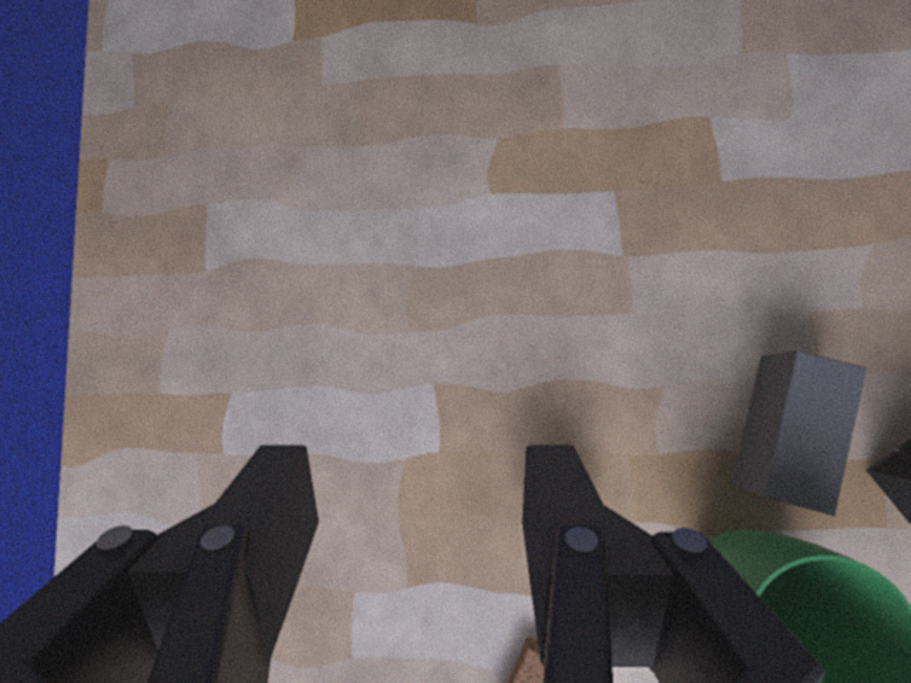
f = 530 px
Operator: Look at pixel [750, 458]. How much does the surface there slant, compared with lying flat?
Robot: 90 deg
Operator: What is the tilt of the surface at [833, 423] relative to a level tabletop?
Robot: 0 deg
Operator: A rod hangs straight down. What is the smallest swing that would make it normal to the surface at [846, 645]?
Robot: 84 deg
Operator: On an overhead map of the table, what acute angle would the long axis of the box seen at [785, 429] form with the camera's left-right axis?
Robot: 75 deg
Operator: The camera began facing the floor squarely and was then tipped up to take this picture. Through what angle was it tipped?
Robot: 8 deg
